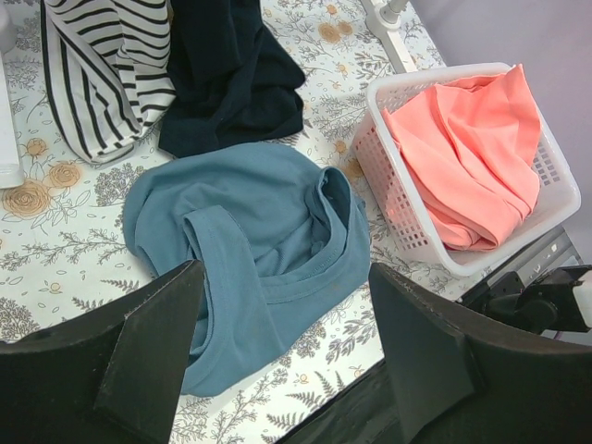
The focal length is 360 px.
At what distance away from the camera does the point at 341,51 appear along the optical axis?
0.591 m

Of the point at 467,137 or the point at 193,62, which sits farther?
the point at 467,137

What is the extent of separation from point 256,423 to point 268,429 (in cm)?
1.5

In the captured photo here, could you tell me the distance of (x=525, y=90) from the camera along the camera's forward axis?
526 millimetres

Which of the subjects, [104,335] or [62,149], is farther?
[62,149]

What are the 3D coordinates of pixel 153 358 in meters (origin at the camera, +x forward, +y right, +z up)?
(0.098, -0.037, -0.036)

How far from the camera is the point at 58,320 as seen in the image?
1.095 feet

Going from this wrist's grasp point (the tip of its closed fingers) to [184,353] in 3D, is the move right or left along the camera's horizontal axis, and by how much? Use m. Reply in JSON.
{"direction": "left", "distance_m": 0.035}

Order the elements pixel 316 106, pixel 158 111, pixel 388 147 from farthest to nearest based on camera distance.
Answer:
pixel 316 106 > pixel 388 147 > pixel 158 111

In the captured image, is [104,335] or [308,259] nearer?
[104,335]

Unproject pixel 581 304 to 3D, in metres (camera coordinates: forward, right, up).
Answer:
(0.418, 0.342, -0.093)

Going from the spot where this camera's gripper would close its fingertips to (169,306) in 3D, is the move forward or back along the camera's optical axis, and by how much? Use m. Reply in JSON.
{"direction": "back", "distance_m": 0.038}

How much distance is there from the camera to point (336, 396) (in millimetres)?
427

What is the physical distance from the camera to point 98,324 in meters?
0.083

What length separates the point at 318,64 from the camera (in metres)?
0.562

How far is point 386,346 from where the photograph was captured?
0.126m

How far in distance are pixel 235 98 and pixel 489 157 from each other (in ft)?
1.299

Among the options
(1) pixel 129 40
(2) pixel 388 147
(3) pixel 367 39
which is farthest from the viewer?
(3) pixel 367 39

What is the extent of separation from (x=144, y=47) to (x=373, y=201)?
34.6 centimetres

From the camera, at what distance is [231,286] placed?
0.349 m

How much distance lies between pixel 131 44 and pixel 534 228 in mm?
541

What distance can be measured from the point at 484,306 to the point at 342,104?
0.377 meters

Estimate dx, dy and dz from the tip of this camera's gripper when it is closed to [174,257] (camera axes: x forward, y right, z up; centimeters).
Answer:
(21.5, -11.4, -1.4)

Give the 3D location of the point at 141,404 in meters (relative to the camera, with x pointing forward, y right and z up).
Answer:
(0.090, -0.037, -0.045)

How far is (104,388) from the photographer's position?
7.3 cm

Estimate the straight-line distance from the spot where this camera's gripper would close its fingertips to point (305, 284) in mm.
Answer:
262

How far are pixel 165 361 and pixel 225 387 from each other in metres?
0.257
